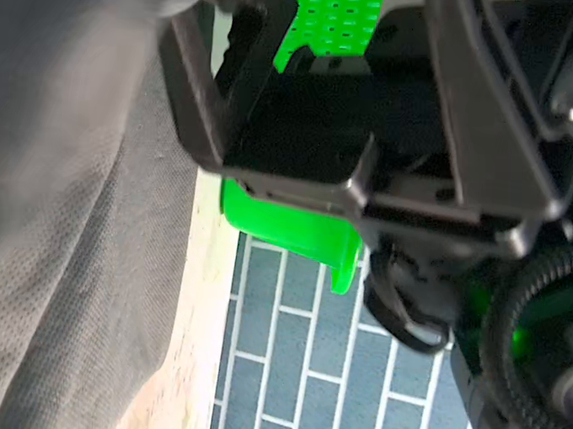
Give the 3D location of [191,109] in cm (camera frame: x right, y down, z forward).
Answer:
(-3.2, -3.2, 18.9)

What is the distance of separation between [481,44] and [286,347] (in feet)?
1.94

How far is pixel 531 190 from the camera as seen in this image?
0.514 feet

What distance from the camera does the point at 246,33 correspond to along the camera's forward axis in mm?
209

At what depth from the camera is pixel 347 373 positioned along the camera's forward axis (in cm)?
70.4

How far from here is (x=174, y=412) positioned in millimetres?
406

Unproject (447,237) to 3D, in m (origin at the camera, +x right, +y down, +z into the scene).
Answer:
(0.042, 0.006, 0.185)

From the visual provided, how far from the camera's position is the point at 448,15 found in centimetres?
13.9

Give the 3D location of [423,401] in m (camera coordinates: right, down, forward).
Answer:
(0.135, 0.192, 0.702)

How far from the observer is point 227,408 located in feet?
2.35

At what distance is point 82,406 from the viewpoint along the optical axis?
163 millimetres

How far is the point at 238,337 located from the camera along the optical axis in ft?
2.31

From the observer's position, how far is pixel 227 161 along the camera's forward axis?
0.20 m
